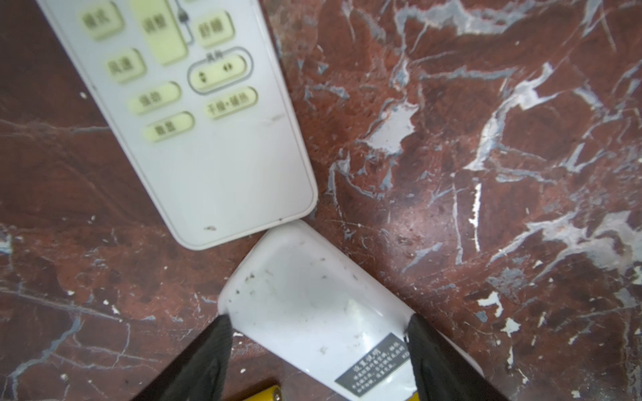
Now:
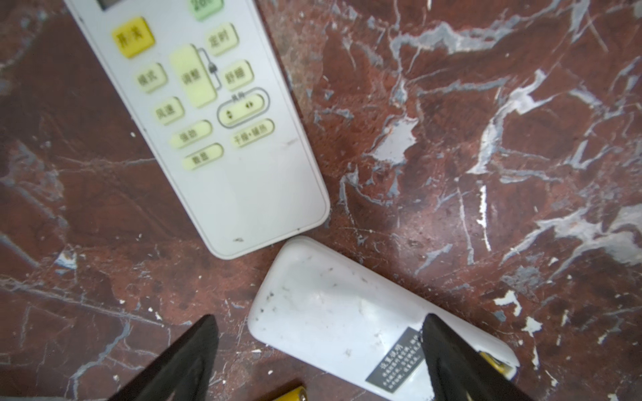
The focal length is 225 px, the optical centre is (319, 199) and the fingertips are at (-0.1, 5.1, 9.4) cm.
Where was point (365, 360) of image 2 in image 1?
[339, 361]
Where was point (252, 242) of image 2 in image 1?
[226, 232]
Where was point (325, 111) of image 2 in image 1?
[317, 87]
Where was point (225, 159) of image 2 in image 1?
[196, 131]
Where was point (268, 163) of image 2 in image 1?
[248, 140]
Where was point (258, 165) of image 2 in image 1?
[237, 143]
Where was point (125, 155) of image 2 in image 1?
[73, 120]
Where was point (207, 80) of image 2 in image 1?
[175, 30]
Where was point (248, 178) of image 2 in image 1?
[224, 157]
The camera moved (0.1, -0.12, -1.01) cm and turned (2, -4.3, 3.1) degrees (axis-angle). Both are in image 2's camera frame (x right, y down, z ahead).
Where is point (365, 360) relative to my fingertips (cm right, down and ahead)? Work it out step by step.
In image 1: (339, 361)
Lens distortion: small, but non-square pixels can throw off triangulation
Depth ≈ 10.6 cm
Right of the camera ≈ 2.2 cm
Down from the camera ≈ 7.1 cm
Offset = (right, down, depth) - fingertips = (2.2, 7.1, 10.6) - (-0.1, 5.1, 9.4) = (2.3, 2.0, 1.2) cm
Would the fingertips close on that exact spot? no
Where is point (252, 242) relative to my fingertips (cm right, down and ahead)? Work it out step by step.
In image 1: (226, 232)
Lens distortion: small
Corrected for the turn = (226, 232) rotated by (-2, 4.3, -3.1) degrees = (247, 243)
Disparity in x = 247 - 252 = -5 px, too small to triangulate
Depth ≈ 9.4 cm
Right of the camera = (x - centre x) × depth / focal length = (252 - 319) × 9.4 / 225 = -2.8 cm
Down from the camera = (y - centre y) × depth / focal length = (242 - 199) × 9.4 / 225 = 1.8 cm
Offset = (right, down, depth) - fingertips = (-2.8, 1.8, 9.4) - (-0.1, 5.1, 9.4) = (-2.7, -3.3, 0.0) cm
Would the fingertips close on that exact spot? no
